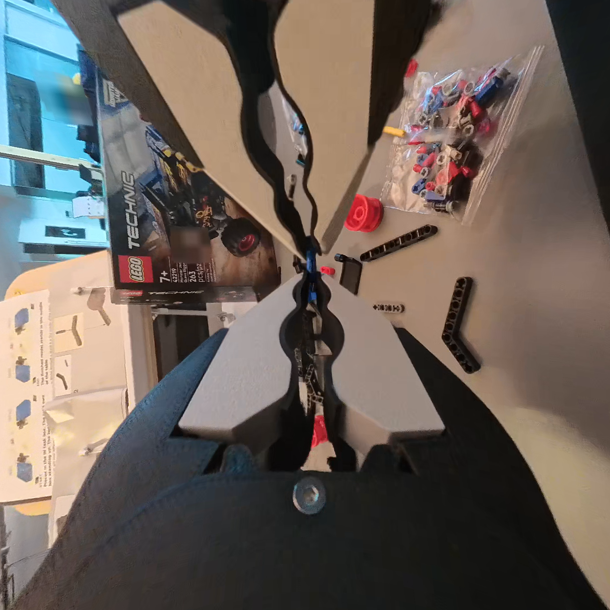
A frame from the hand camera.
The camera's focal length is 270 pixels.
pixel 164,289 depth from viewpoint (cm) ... 31.0
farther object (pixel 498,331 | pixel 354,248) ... pixel 354,248
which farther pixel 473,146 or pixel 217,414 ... pixel 473,146
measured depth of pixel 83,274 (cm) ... 40.5
